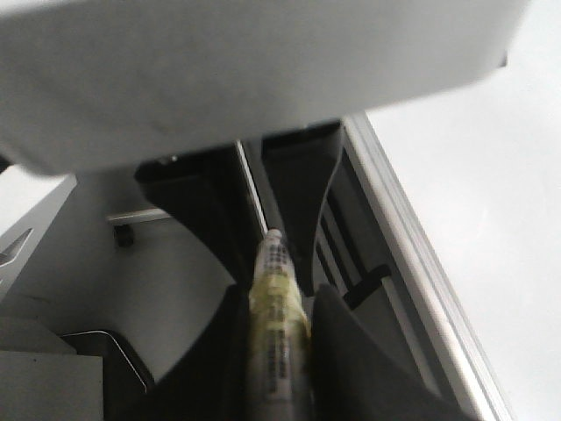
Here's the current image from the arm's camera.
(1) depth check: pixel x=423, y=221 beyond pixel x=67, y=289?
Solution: no
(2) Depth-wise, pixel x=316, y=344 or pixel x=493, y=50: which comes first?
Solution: pixel x=493, y=50
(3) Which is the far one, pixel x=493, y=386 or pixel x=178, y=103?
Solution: pixel x=493, y=386
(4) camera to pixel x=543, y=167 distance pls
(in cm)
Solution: 27.6 centimeters
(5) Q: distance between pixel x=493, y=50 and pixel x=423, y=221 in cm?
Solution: 25.8 centimeters
